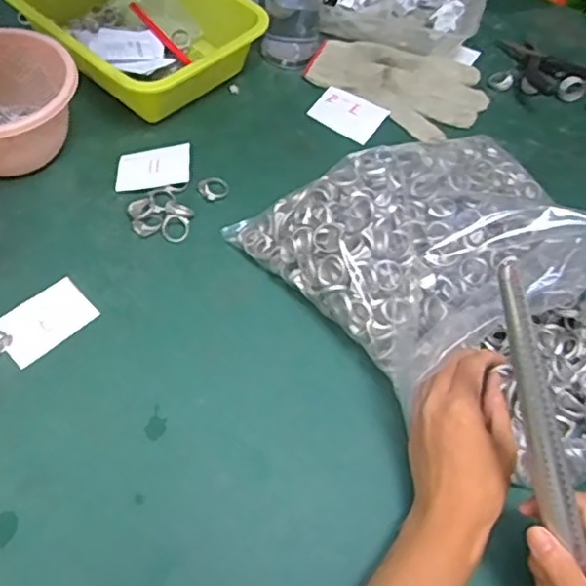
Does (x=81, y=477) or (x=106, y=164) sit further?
(x=106, y=164)

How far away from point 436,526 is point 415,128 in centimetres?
42.4

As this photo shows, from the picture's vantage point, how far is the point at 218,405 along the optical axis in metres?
0.498

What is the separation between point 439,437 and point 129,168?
378mm

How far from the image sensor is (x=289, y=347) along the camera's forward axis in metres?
0.523

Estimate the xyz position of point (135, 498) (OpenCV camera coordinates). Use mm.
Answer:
(-110, 142, 450)

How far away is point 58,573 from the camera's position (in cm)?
42.3

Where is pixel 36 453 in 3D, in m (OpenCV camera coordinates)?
(-0.186, 0.116, 0.460)

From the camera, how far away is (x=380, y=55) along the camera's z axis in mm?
742

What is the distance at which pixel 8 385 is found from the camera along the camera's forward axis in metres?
0.483

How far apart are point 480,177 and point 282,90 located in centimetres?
25.7

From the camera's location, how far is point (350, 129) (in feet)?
2.238

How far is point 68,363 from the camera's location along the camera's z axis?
19.71 inches

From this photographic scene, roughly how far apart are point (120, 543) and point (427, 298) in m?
0.285

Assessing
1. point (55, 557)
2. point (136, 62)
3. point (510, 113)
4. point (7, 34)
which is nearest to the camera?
point (55, 557)

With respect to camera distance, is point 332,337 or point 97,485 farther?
point 332,337

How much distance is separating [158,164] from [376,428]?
322 millimetres

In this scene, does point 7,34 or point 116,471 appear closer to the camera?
point 116,471

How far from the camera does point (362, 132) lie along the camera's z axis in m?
0.682

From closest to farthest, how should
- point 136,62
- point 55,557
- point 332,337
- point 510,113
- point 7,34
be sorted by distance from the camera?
point 55,557, point 332,337, point 7,34, point 136,62, point 510,113

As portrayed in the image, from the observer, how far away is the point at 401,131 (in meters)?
0.688

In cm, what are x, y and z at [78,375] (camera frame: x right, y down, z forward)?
(-16.8, 6.5, 49.5)

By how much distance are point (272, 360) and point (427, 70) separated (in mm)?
413
